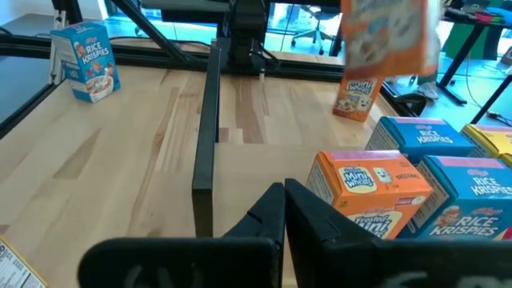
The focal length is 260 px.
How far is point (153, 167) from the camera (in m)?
0.383
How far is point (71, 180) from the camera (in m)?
0.345
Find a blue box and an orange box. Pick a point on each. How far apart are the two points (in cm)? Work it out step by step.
Blue box: pixel (420, 136), depth ~ 23.0 cm
Orange box: pixel (358, 92), depth ~ 52.0 cm
Difference across the image ~ 11.1 cm
Depth difference = 52.0 - 23.0 = 29.0 cm
Distance = sqrt(difference across the image**2 + depth difference**2) = sqrt(11.1**2 + 29.0**2) = 31.1 cm
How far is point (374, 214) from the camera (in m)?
0.185
